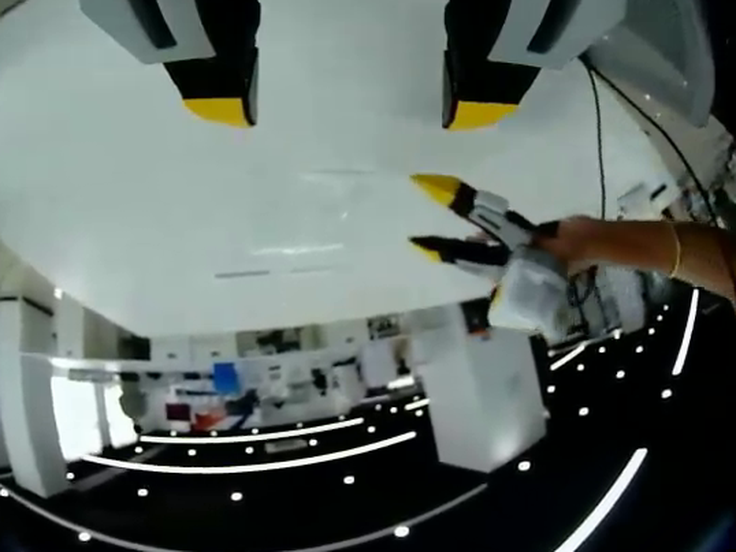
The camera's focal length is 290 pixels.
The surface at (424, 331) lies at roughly 2.7 meters from the camera.
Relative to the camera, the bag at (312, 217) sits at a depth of 0.4 meters.
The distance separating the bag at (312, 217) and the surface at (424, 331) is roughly 2.4 meters.
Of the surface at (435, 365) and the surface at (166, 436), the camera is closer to the surface at (435, 365).
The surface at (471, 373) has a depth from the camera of 2.3 meters.
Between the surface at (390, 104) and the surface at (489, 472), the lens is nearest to the surface at (390, 104).
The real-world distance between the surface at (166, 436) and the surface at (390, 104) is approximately 6.0 meters.
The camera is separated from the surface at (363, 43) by 0.2 meters.
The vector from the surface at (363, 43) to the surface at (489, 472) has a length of 2.8 meters.
